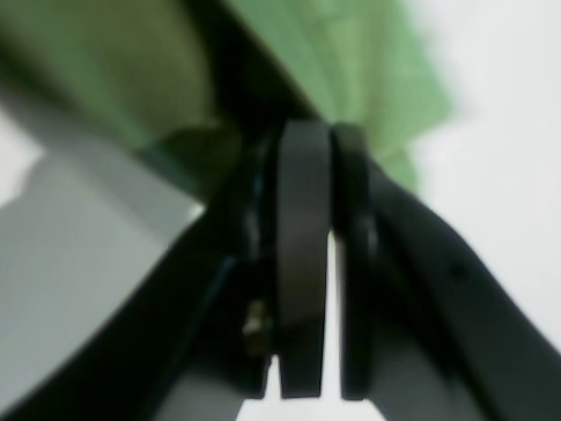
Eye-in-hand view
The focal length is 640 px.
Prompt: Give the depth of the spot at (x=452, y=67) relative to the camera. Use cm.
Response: ~20.7 cm.

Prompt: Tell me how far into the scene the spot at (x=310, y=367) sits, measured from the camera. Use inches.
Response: ~3.8 in.

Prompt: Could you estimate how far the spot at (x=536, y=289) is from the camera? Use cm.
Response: ~26.1 cm.

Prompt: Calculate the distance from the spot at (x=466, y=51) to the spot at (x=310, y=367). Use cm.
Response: ~14.8 cm.

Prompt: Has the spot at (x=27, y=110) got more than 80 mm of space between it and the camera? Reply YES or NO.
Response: YES.

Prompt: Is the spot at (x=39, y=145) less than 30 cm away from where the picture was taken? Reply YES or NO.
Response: YES.

